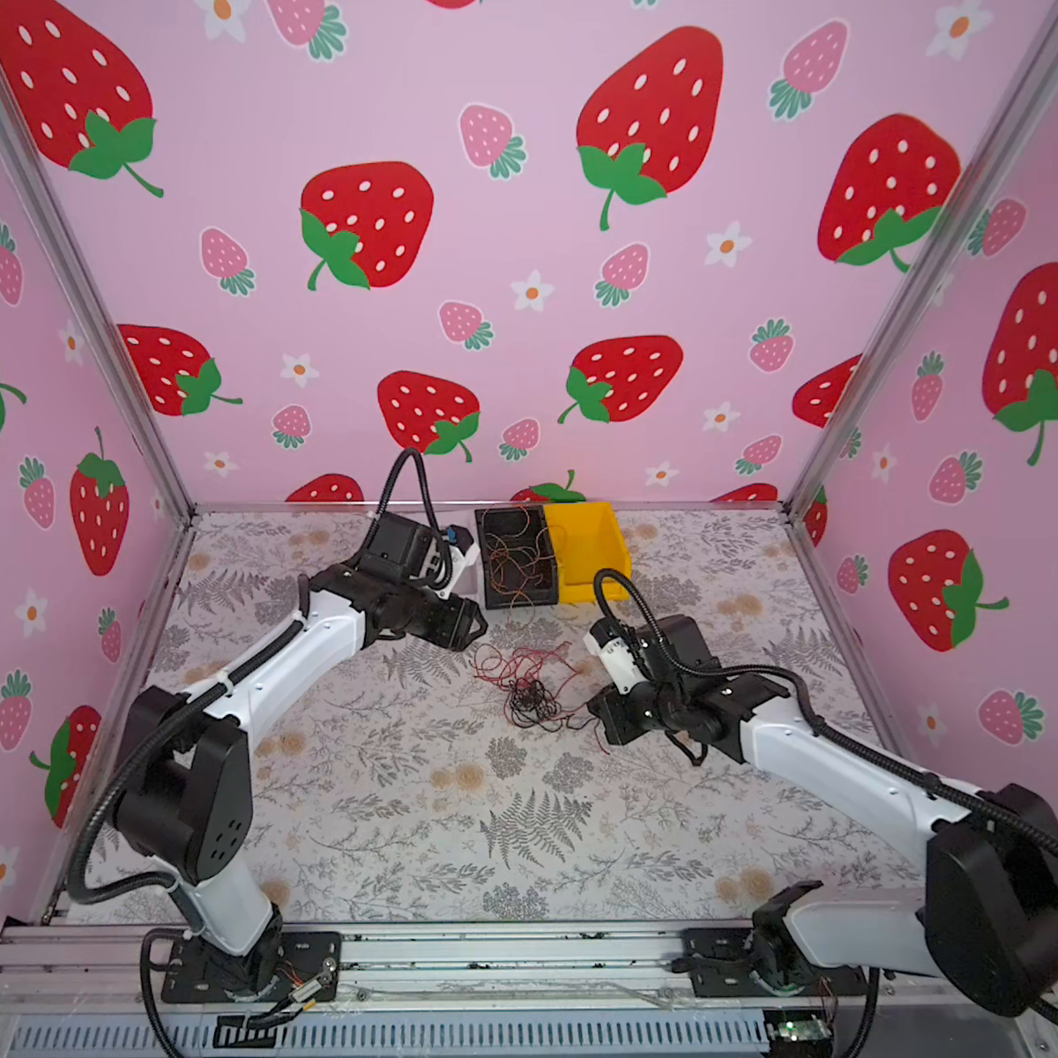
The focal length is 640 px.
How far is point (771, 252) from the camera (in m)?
0.91
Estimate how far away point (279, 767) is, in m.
0.92
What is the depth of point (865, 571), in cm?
107.4
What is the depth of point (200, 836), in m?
0.46
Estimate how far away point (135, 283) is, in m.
0.94
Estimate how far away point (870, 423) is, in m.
1.08
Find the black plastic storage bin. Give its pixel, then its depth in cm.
(534, 550), 109.8 cm
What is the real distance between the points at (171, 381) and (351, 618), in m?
0.69
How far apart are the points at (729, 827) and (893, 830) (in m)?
0.41
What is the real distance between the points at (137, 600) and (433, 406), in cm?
62.0
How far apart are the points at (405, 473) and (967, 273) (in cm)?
82.5
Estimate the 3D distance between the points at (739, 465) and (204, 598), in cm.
99.8
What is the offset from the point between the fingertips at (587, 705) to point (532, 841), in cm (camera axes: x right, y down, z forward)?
-7.7, 17.4, -2.5
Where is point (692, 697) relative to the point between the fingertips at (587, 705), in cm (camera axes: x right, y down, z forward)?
6.9, -5.1, -20.3
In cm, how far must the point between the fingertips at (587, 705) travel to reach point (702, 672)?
22.6
